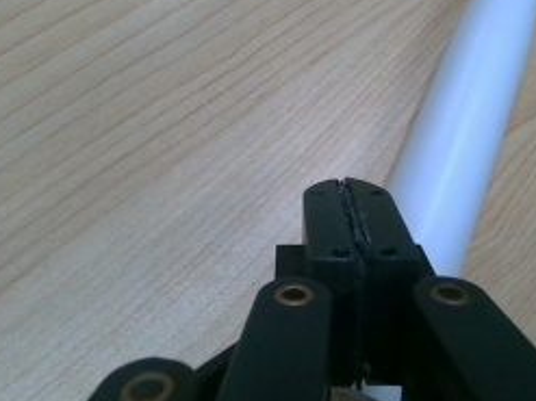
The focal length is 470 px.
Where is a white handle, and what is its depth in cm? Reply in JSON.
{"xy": [471, 128], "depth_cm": 13.5}
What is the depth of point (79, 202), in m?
0.132
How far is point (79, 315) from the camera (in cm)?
12.1
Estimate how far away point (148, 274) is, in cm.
12.6
